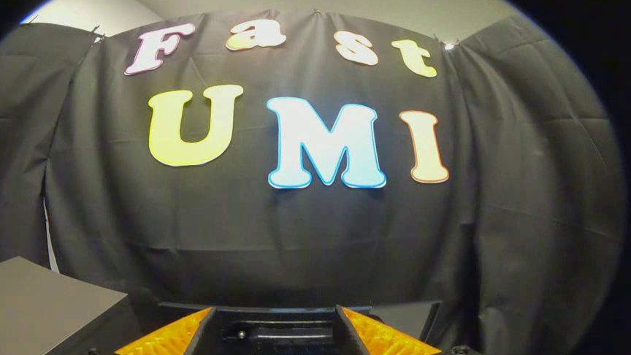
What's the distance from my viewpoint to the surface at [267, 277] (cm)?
~61.0 centimeters
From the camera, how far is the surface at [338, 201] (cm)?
~67.5 centimeters
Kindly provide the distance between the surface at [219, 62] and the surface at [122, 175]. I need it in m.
~0.580 meters
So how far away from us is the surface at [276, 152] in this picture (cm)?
~69.6 centimeters
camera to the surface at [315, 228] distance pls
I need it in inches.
~25.7 inches
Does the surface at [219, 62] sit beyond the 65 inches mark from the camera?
No
